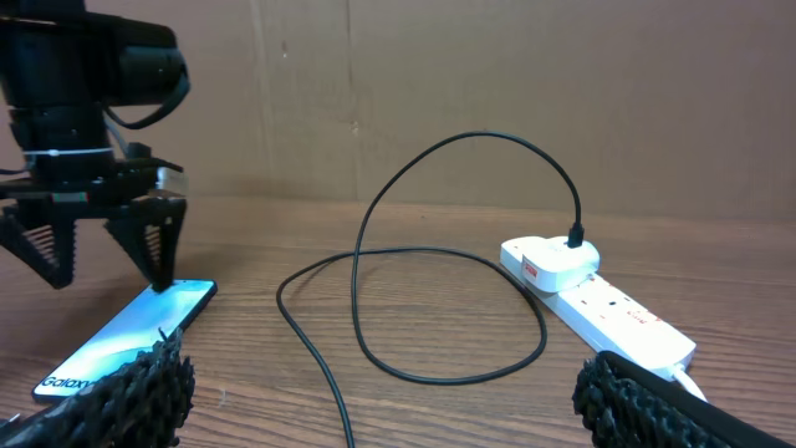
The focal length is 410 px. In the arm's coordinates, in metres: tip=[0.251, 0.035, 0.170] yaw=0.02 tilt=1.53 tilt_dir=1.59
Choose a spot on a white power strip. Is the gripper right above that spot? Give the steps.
White power strip: at (615, 324)
Spot straight below the gripper: below the picture
Gap right in the picture: about 0.178 m
Gap up in the picture: about 0.189 m
Picture right, in the arm's axes = (cos(yaw), sin(yaw)) = (cos(0.02), sin(0.02)) = (1.000, 0.020)
Picture up, in the arm's axes = (-sin(yaw), cos(yaw)) = (-0.020, 1.000)
Move = gap right * picture right + gap up * picture up = 0.178 * (1.000, 0.020) + 0.189 * (-0.020, 1.000) = (0.174, 0.193) m
Target = tip + move = (0.251, 0.035) + (0.174, 0.193) = (0.425, 0.228) m
Distance to move = sqrt(0.174^2 + 0.193^2) = 0.260 m
Lined up (within 0.02 m)? 0.260 >= 0.02, so no
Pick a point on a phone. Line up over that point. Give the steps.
Phone: at (162, 311)
Spot straight below the gripper: below the picture
Gap right in the picture: about -0.230 m
Gap up in the picture: about 0.240 m
Picture right, in the arm's axes = (cos(yaw), sin(yaw)) = (cos(0.02), sin(0.02)) = (1.000, 0.020)
Picture up, in the arm's axes = (-sin(yaw), cos(yaw)) = (-0.020, 1.000)
Move = gap right * picture right + gap up * picture up = -0.230 * (1.000, 0.020) + 0.240 * (-0.020, 1.000) = (-0.235, 0.235) m
Target = tip + move = (0.251, 0.035) + (-0.235, 0.235) = (0.016, 0.270) m
Distance to move = sqrt((-0.235)^2 + 0.235^2) = 0.332 m
Lined up to begin with (within 0.02 m)? 0.332 >= 0.02, so no
